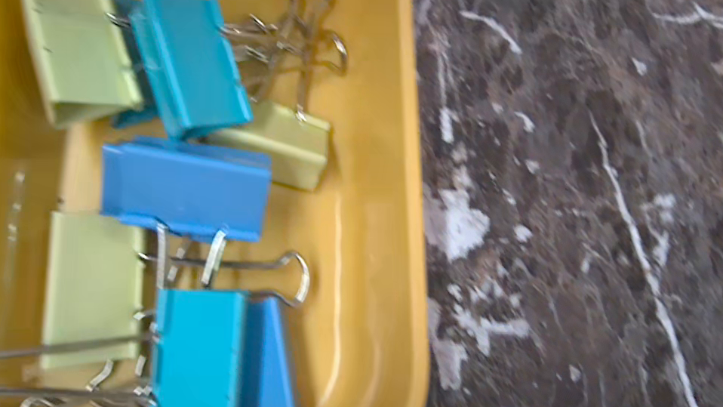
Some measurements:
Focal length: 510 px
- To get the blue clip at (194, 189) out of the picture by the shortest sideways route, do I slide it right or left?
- left
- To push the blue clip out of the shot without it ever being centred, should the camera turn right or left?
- right
